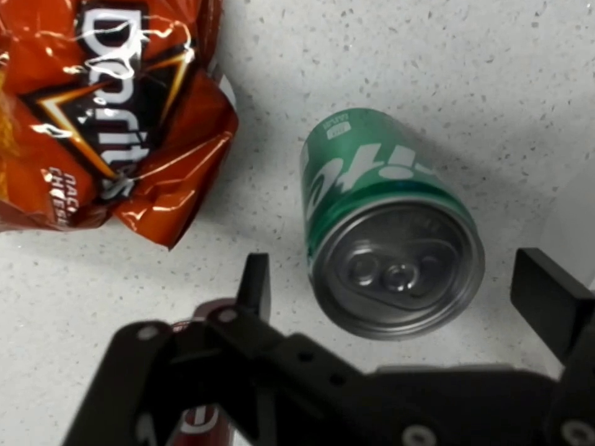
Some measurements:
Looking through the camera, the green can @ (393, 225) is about 12.7 cm away.
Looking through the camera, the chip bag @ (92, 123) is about 17.1 cm away.
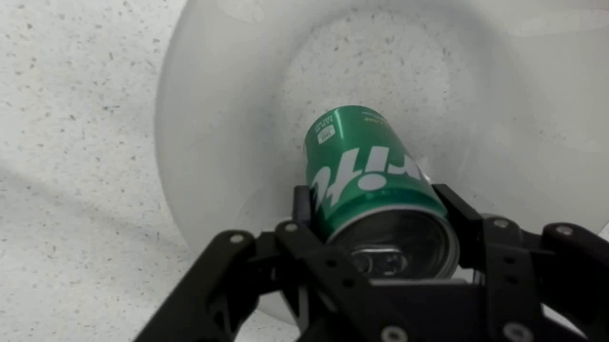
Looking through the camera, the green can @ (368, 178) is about 13.4 cm away.
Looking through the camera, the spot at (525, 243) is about 12.2 cm away.
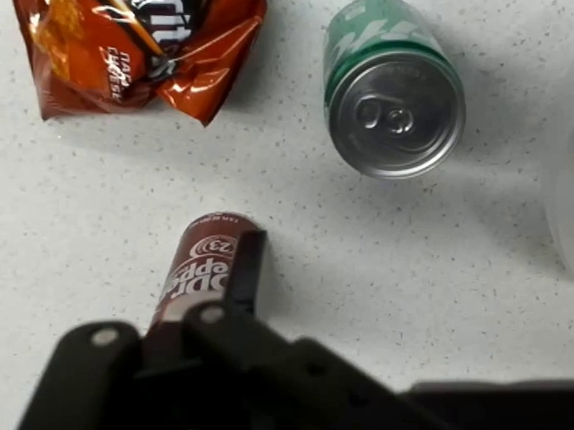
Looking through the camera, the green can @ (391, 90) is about 22.4 cm away.
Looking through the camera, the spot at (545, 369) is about 42.4 cm away.
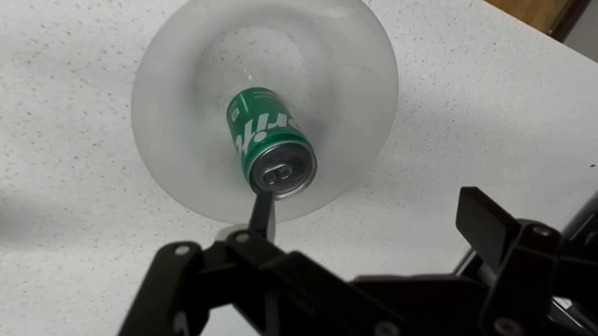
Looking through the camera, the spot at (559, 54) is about 41.8 cm away.
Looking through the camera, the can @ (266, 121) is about 26.3 cm away.
